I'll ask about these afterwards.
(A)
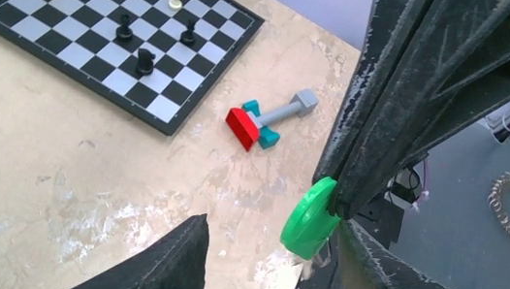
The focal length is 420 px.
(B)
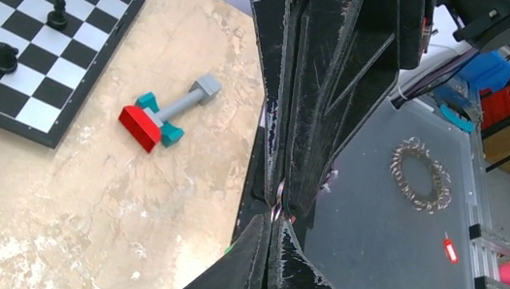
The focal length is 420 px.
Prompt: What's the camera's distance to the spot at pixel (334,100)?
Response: About 6 inches.

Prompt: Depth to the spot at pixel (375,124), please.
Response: About 33 inches.

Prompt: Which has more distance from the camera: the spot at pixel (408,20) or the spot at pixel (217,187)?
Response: The spot at pixel (217,187).

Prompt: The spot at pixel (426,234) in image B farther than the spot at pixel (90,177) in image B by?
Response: About 9 inches.

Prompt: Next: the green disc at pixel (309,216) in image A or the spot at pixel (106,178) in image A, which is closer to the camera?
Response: The green disc at pixel (309,216) in image A.

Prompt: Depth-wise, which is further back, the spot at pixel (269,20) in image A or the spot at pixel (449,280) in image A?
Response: The spot at pixel (269,20) in image A.

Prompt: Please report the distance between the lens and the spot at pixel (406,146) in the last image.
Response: About 34 inches.

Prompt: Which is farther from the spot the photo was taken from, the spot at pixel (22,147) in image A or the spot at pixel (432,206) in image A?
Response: The spot at pixel (432,206) in image A.

